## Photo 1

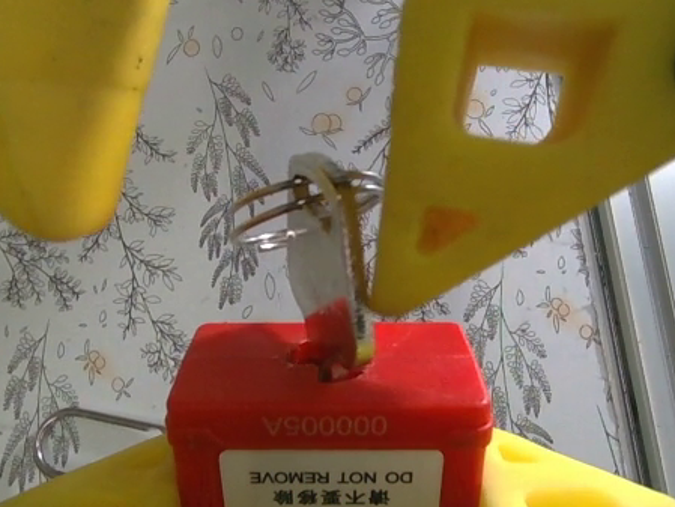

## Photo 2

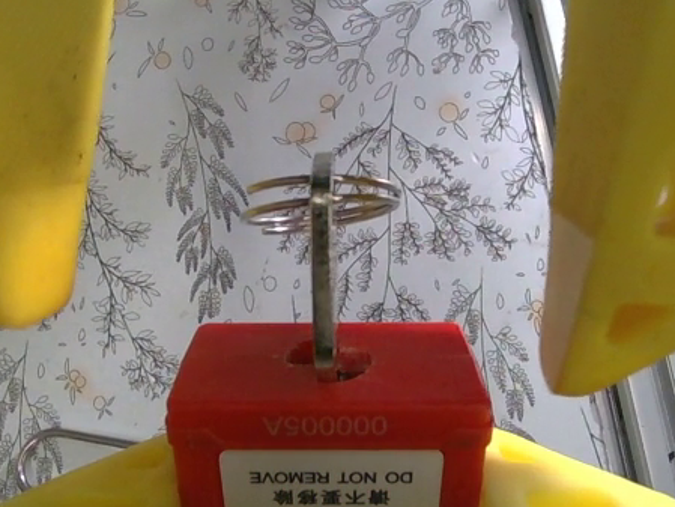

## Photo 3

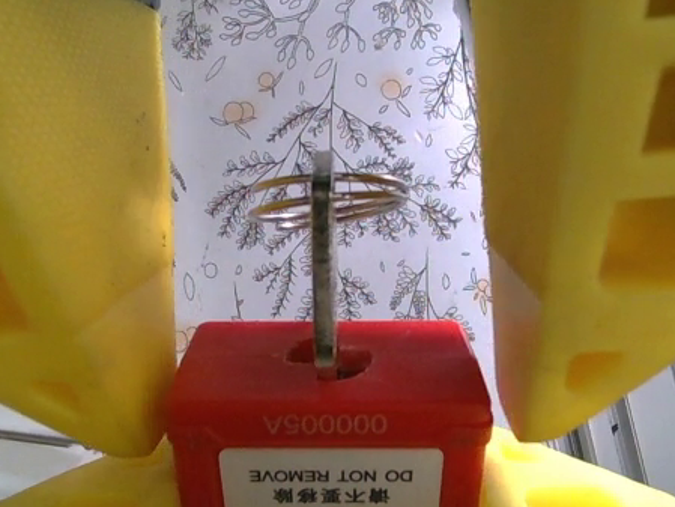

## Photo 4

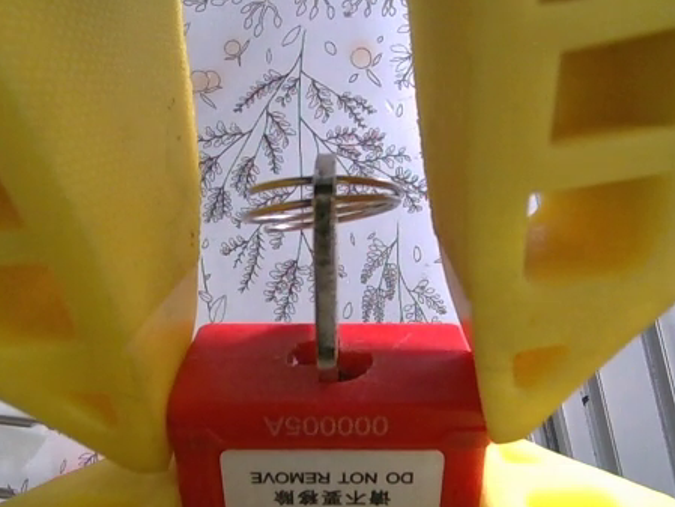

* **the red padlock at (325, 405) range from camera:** 6.7 cm
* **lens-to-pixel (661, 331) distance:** 24.5 cm
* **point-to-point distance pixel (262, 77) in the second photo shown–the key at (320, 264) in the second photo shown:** 21.6 cm
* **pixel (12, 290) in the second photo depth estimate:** 7.7 cm
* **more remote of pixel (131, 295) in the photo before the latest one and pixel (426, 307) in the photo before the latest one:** Pixel (426, 307) in the photo before the latest one
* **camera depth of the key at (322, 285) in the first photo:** 7.4 cm
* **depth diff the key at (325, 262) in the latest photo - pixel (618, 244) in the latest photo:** 2.1 cm
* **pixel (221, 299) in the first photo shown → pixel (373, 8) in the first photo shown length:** 15.3 cm
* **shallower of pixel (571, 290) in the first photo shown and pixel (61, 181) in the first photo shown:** Pixel (61, 181) in the first photo shown
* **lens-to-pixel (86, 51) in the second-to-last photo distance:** 6.0 cm
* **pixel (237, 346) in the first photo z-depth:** 7.9 cm
